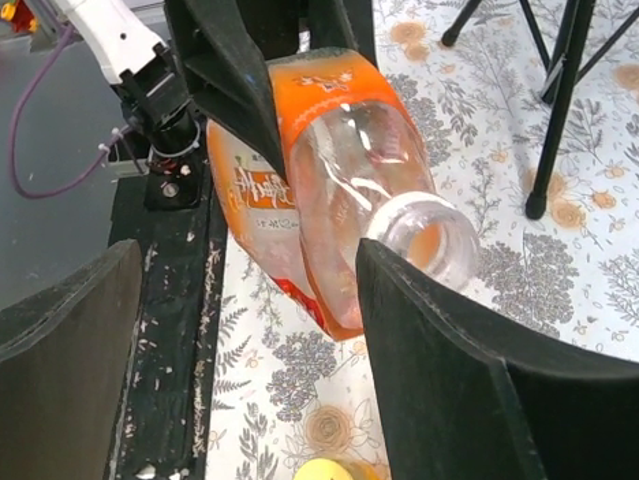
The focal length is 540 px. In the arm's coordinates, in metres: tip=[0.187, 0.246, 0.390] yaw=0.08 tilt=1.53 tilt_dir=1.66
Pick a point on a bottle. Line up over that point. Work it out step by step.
Bottle: at (355, 155)
Where the gripper would land: (347, 475)
Offset right in the picture ≈ 0.032 m
Offset up in the picture ≈ 0.035 m
Picture right, in the arm's axes = (cos(yaw), sin(yaw)) = (cos(0.08), sin(0.08)) = (0.997, 0.080)
Picture up, in the arm's axes = (-sin(yaw), cos(yaw)) = (-0.080, 0.997)
Move = offset right × picture right + offset up × picture up = 0.032 × (0.997, 0.080) + 0.035 × (-0.080, 0.997) = (0.029, 0.037) m
Goal = tip + move = (0.187, 0.246) + (0.029, 0.037) = (0.216, 0.283) m
Length of the move = √(0.029² + 0.037²) = 0.047 m
Lined up before moving (within 0.02 m)? 0.047 ≥ 0.02, so no
